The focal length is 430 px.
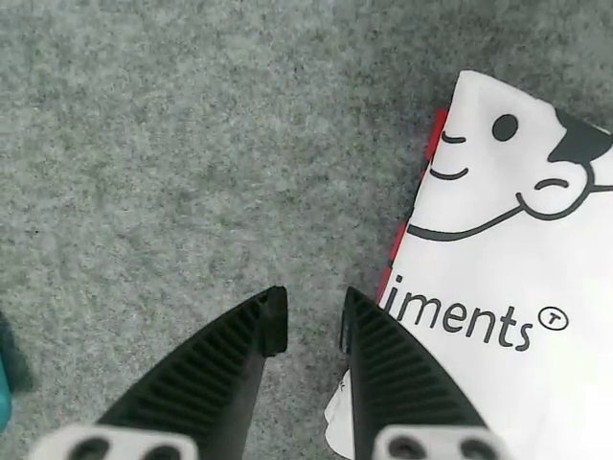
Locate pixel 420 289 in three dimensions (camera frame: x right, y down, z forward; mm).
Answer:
(43, 24, 176)

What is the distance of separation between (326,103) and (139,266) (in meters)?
0.117

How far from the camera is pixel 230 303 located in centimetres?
21.4

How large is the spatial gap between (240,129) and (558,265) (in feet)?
0.482

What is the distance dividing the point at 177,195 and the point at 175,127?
0.030m

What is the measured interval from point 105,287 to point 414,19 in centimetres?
18.6

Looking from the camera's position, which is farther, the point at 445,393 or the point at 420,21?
the point at 420,21

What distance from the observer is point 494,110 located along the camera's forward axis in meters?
0.165

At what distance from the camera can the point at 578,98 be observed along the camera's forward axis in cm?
18.6

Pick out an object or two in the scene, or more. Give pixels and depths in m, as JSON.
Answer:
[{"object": "white shirt", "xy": [508, 278], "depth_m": 0.183}]

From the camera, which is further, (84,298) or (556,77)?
(84,298)

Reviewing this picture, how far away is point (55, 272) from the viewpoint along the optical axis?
0.210 metres

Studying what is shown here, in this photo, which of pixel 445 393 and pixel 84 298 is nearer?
pixel 445 393

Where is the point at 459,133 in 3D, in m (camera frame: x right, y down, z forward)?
(0.055, -0.037, 0.167)

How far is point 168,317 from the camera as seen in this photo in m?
0.216

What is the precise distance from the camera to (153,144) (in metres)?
0.193

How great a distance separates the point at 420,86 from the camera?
0.607ft

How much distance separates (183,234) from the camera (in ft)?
0.670
